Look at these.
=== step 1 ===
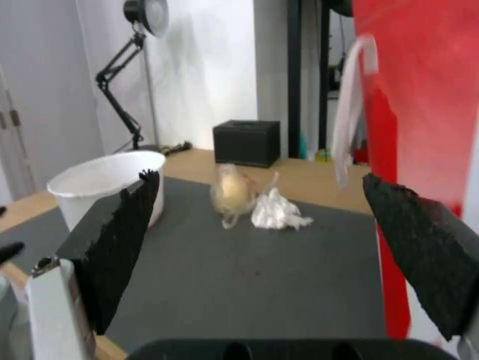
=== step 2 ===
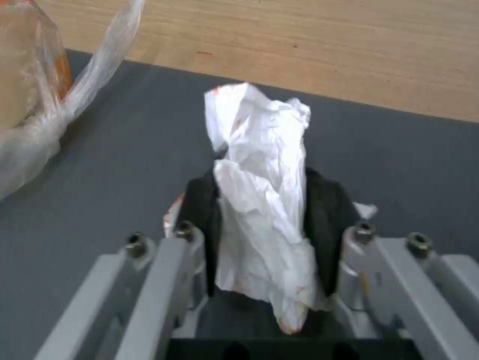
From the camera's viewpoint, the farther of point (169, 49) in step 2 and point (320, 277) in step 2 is point (169, 49) in step 2.
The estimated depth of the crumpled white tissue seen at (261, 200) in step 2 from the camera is 99 mm.
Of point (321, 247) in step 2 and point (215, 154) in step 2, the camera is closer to point (321, 247) in step 2.
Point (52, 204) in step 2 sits 110 mm from the camera.
